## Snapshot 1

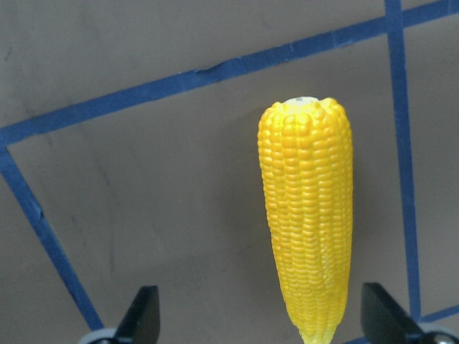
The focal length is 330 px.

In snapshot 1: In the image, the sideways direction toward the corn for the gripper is right.
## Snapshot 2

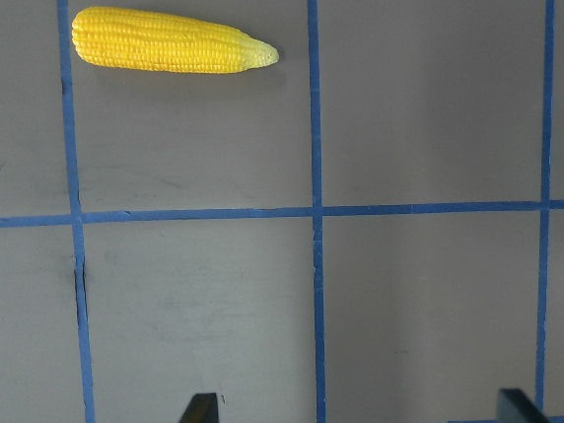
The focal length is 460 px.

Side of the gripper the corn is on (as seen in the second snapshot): left
